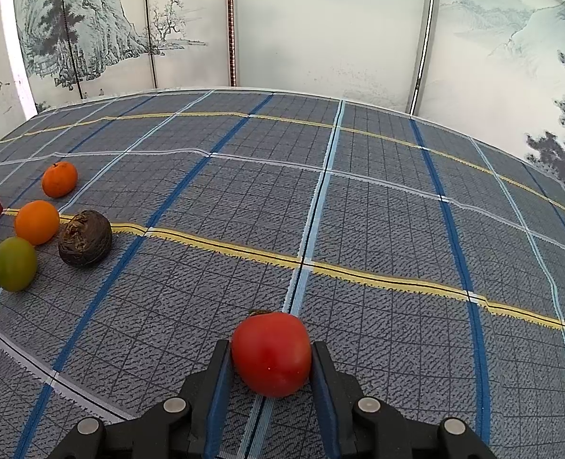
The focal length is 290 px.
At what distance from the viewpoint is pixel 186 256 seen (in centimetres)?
16.3

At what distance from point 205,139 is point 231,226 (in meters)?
0.143

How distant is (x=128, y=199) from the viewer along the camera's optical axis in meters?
0.205

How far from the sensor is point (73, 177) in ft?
0.705

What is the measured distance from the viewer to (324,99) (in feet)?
1.332

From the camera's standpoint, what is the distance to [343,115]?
0.355 m

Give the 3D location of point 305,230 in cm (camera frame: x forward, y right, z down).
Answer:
(18.3, 1.4, 0.0)

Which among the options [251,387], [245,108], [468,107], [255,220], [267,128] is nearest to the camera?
[251,387]

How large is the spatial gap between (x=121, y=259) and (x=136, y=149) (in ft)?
0.541

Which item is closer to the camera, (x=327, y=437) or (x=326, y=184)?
(x=327, y=437)

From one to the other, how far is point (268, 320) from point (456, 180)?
0.249 m

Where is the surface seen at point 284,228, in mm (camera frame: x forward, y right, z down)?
(184, 1, -1)

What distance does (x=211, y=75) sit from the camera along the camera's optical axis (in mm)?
808

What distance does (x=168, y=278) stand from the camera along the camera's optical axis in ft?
0.493

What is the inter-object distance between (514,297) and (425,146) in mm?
214

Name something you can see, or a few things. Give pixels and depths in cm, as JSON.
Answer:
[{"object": "red tomato", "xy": [271, 353], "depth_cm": 9.5}]

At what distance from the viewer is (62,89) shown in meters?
1.089

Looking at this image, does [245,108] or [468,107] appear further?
[468,107]
